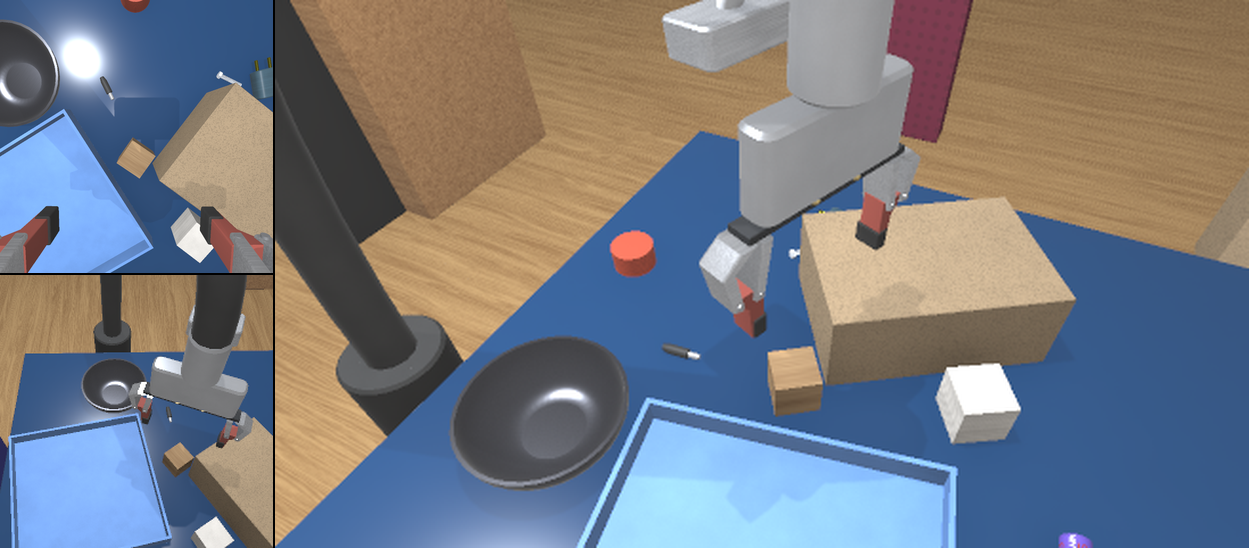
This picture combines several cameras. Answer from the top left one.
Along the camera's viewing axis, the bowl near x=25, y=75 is 10.8 inches out.
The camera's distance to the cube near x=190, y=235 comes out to 10.2 inches.
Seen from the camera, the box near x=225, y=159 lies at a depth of 8.2 inches.
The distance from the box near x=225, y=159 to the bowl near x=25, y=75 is 11.7 inches.
